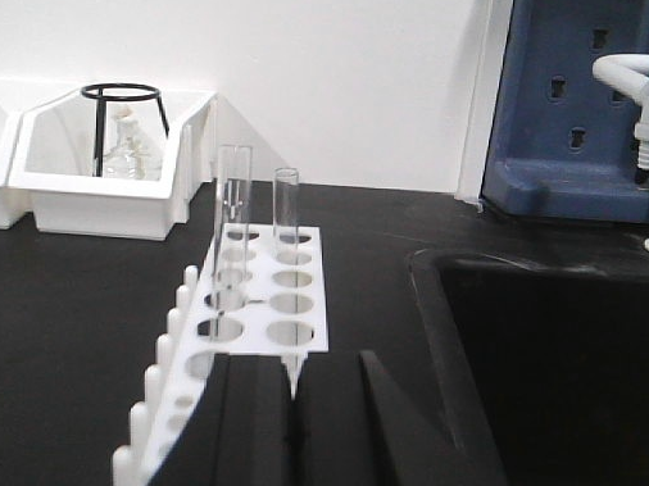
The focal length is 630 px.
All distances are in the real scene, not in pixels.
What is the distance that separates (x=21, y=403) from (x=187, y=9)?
0.515 metres

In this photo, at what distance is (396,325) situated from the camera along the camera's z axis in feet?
1.676

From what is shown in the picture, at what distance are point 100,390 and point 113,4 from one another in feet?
1.688

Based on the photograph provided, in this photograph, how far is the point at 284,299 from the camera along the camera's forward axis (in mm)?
337

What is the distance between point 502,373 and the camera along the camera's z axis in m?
0.657

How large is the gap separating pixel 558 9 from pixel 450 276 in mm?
325

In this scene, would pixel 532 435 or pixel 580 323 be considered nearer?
pixel 580 323

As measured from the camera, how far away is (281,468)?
0.270 ft

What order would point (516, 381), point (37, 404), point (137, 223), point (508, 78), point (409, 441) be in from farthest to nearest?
point (508, 78) → point (516, 381) → point (137, 223) → point (37, 404) → point (409, 441)

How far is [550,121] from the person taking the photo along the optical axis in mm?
750

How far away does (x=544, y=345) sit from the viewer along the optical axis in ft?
2.113

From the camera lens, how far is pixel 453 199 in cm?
78.8

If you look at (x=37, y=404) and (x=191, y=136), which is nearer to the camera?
(x=37, y=404)

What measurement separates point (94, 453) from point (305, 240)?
0.175 m

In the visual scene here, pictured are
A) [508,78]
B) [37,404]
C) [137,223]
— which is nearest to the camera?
[37,404]

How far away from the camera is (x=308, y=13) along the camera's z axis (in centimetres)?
73.8

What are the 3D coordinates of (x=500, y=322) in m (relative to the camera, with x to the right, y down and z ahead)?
(0.172, 0.078, 0.635)

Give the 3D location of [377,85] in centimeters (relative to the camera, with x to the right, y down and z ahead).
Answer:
(6.4, -19.1, 76.7)

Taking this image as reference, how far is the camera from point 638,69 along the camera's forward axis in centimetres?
57.4

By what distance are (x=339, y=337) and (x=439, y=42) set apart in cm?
42.1

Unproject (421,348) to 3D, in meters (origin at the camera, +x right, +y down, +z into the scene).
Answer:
(0.072, 0.079, 0.482)

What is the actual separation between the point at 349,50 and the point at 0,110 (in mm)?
437

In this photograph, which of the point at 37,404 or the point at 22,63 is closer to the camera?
the point at 37,404
